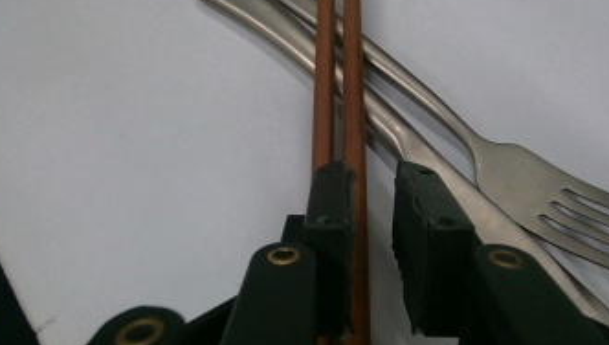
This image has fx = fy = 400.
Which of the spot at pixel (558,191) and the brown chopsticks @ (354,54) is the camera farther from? The brown chopsticks @ (354,54).
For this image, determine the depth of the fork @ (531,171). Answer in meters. Approx. 0.115 m.
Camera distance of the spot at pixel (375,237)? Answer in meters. Approx. 0.104 m.
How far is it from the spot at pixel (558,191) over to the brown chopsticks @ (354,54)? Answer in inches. Approx. 3.0 in.
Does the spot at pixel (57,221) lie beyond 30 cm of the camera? No.
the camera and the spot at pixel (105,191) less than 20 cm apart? Yes.
